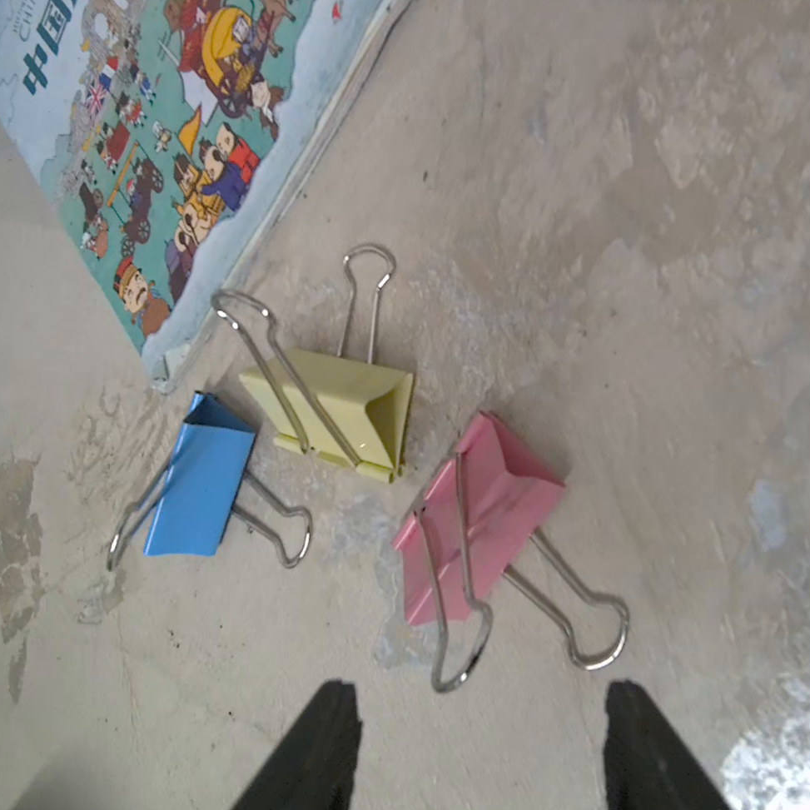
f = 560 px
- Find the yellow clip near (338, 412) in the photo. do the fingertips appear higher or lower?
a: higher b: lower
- b
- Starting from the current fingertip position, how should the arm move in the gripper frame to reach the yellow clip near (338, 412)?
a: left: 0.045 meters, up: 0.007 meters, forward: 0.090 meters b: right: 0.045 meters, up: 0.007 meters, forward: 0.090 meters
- a
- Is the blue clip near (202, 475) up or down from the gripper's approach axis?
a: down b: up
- a
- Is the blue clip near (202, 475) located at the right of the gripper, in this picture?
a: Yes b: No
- b
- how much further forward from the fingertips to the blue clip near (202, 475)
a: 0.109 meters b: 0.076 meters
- a
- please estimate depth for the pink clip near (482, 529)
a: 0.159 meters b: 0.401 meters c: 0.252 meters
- a
